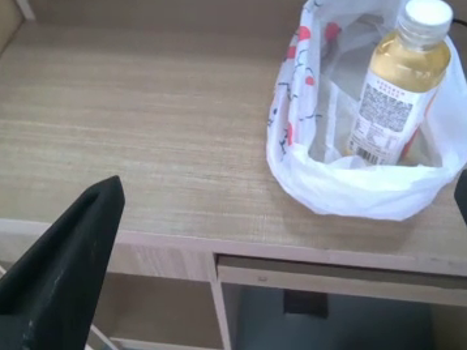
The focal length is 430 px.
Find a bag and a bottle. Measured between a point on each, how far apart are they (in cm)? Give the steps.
Bag: pixel (347, 187), depth ≈ 35.9 cm
Bottle: pixel (411, 55), depth ≈ 34.3 cm
Difference across the image ≈ 11.5 cm
Depth difference = 35.9 - 34.3 = 1.6 cm
Straight-line distance = sqrt(difference across the image^2 + depth difference^2) = sqrt(11.5^2 + 1.6^2) = 11.6 cm
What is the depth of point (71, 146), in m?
0.47
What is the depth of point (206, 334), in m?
0.93
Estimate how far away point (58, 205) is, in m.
0.43
